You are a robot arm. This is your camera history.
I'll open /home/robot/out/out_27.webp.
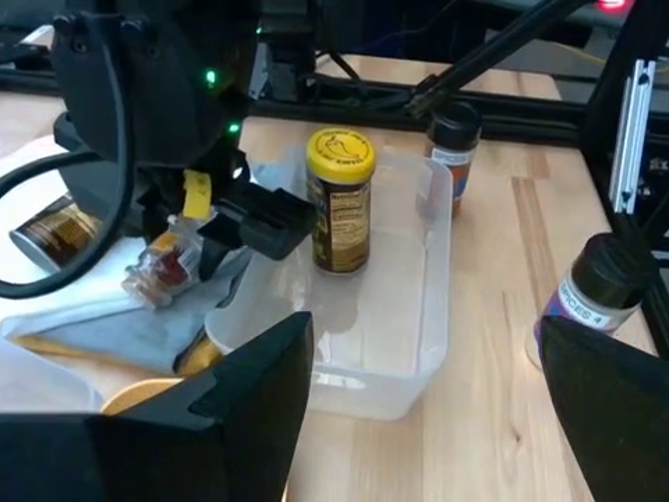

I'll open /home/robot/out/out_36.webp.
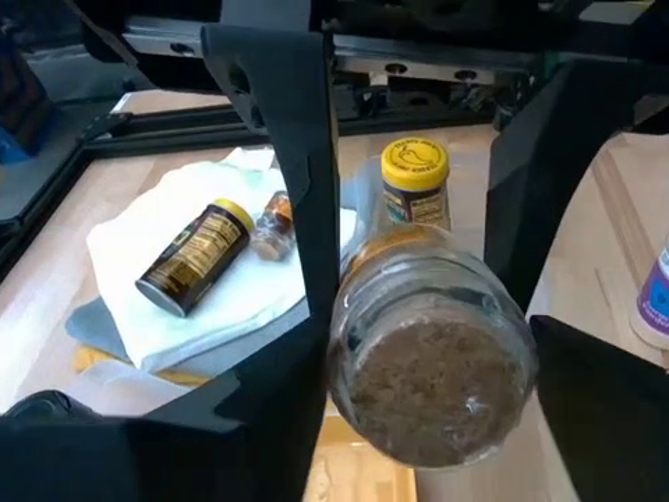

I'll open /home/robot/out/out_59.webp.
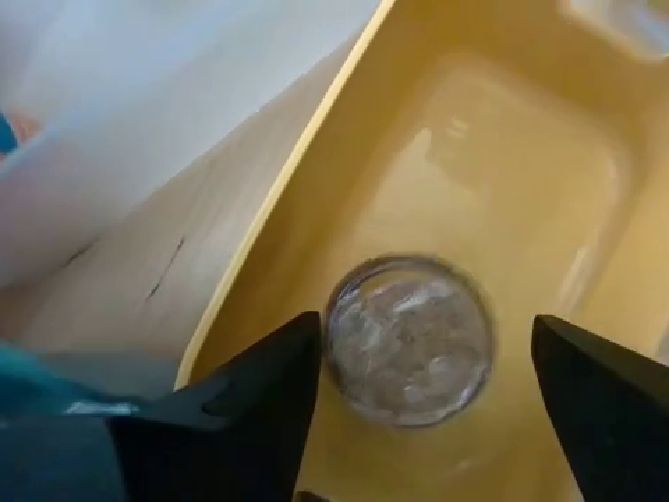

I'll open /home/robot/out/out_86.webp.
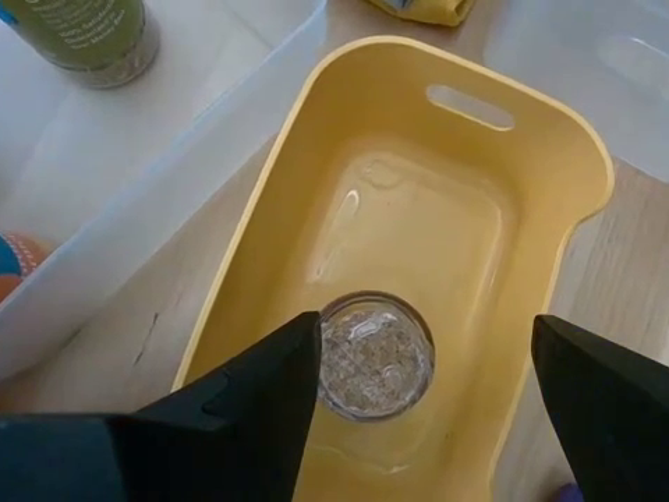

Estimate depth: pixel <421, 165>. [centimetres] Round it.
19 cm
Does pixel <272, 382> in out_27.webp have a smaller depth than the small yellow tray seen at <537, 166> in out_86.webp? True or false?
true
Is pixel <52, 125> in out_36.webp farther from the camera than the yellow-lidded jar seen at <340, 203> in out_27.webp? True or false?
true
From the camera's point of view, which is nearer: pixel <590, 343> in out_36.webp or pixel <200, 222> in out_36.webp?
pixel <590, 343> in out_36.webp
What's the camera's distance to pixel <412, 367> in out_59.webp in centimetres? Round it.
14 cm
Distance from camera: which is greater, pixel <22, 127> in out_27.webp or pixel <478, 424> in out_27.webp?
pixel <22, 127> in out_27.webp
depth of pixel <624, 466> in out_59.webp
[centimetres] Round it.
7 cm
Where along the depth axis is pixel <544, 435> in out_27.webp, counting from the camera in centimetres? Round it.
29 cm
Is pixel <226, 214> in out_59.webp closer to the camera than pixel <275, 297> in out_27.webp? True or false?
true
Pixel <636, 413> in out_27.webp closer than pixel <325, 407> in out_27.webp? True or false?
true
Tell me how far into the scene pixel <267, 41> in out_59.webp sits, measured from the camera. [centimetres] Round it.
16 cm
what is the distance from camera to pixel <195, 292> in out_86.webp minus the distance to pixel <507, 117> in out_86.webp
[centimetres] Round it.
3 cm
